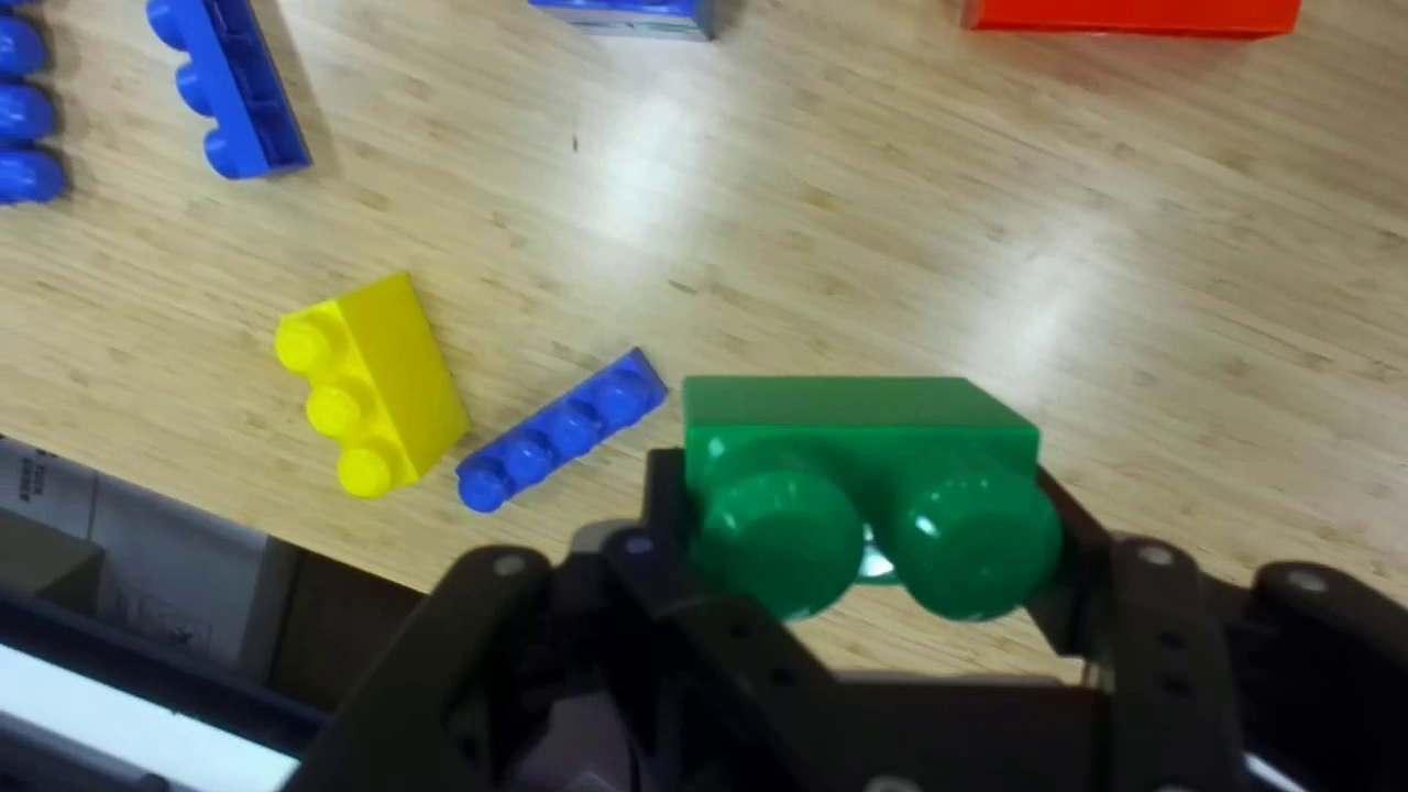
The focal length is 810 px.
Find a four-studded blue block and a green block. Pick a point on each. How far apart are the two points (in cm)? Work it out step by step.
Four-studded blue block: pixel (608, 403), depth ≈ 42.7 cm
Green block: pixel (838, 463), depth ≈ 13.8 cm
Difference in the image plane ≈ 7.4 cm
Depth difference = 42.7 − 13.8 = 28.9 cm
Straight-line distance = √(difference in the image plane² + depth difference²) = √(7.4² + 28.9²) = 29.8 cm
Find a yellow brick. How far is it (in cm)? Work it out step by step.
Pixel: (354, 342)
Edges: (335, 299), (413, 481)
Apparent size = √((413 − 335)² + (481 − 299)²) = 198 px
Real size ≈ 9.5 cm
Depth = focal length × real size ÷ apparent size = 810 × 9.5 ÷ 198 = 38.9 cm
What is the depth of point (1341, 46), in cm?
36.7
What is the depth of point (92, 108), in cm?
42.9
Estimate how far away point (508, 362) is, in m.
0.46
